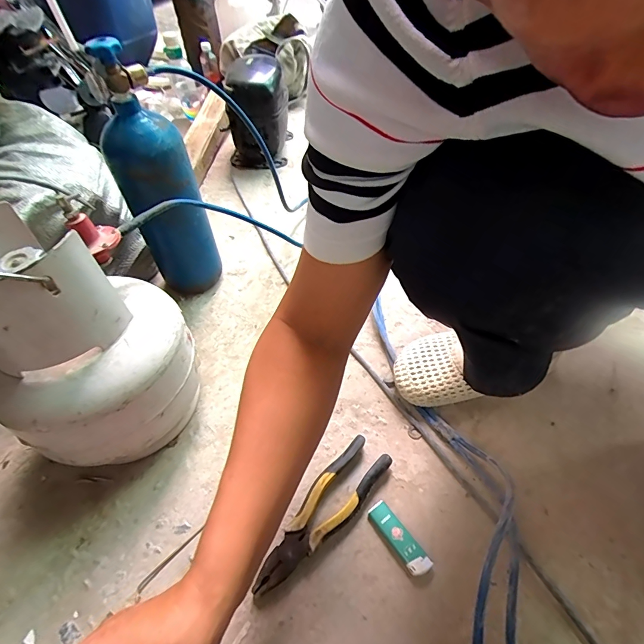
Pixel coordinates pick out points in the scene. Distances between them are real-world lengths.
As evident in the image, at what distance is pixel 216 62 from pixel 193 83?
202 millimetres

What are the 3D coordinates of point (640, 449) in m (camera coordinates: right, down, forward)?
(0.410, 0.165, 0.489)

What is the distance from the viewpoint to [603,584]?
39.4cm

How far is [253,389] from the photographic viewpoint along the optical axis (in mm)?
316

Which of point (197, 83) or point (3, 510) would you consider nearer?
point (3, 510)

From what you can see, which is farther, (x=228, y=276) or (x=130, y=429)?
(x=228, y=276)

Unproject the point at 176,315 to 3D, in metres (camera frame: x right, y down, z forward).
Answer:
(-0.174, -0.007, 0.454)

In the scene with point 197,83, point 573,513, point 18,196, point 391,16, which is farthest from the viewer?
point 197,83

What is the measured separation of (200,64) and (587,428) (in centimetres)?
140.1

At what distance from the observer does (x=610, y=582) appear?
1.295ft

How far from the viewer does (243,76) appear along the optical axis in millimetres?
844

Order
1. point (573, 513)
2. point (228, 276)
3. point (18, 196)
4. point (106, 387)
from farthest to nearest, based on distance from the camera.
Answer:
point (228, 276) → point (18, 196) → point (573, 513) → point (106, 387)

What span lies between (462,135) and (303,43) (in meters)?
1.255

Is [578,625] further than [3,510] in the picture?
No

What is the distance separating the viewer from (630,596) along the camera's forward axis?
0.386m

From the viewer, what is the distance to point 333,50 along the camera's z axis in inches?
7.42

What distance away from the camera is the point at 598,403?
525mm

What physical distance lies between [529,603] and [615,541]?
0.430 ft

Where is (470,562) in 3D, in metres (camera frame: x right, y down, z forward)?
(0.160, 0.259, 0.409)

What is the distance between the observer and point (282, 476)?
0.296m

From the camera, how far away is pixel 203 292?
68.1 centimetres

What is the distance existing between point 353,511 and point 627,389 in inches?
16.81

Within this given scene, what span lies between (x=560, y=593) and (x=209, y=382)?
18.84 inches
